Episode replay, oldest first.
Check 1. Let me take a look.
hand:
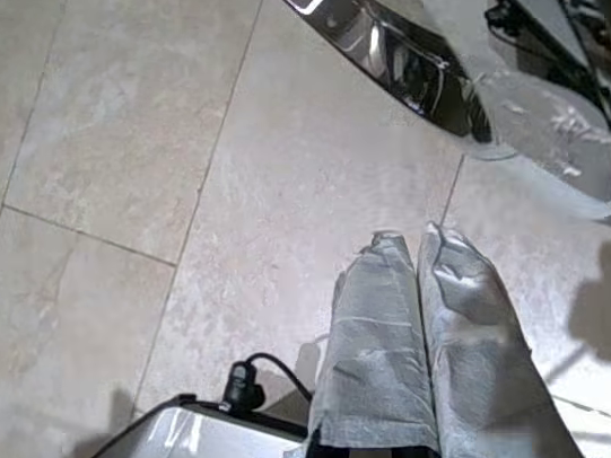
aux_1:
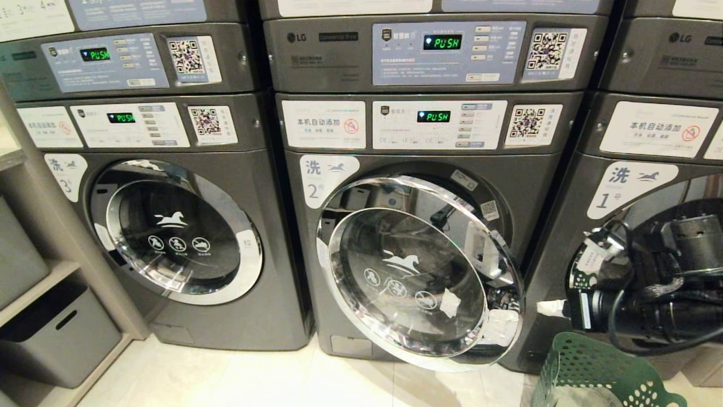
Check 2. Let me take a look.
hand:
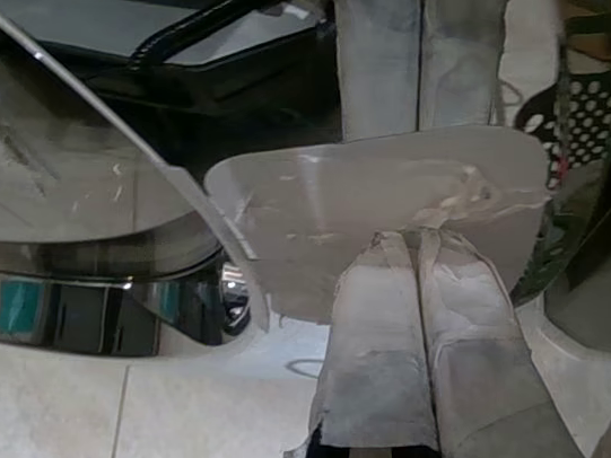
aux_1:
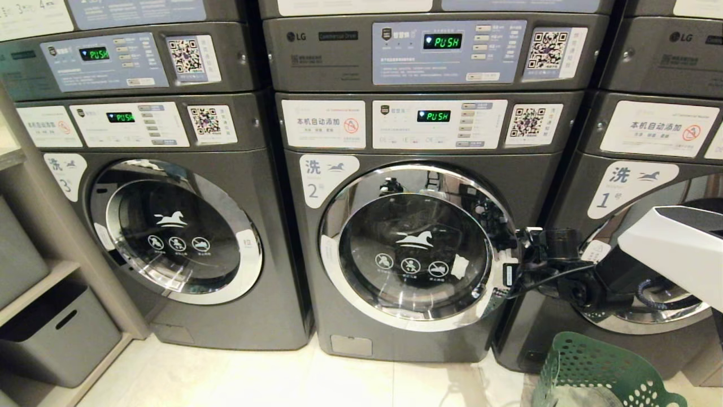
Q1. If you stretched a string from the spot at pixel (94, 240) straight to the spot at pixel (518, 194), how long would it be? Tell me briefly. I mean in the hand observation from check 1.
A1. Roughly 620 mm in a straight line.

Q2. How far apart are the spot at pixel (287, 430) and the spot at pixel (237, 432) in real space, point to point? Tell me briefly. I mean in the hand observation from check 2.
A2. Just about 49 mm.

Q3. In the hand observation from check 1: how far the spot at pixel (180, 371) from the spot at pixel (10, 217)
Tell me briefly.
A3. Around 405 mm.

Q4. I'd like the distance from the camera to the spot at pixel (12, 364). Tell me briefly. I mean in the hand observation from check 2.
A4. 769 mm.

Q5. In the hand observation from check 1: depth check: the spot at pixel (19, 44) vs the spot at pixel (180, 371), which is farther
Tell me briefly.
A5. I think the spot at pixel (19, 44).

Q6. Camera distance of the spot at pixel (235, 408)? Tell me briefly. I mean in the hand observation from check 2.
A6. 730 mm from the camera.

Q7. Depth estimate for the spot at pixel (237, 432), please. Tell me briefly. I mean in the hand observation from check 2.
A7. That's 723 mm.

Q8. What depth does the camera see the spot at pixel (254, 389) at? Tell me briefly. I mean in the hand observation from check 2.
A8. I'd estimate 735 mm.

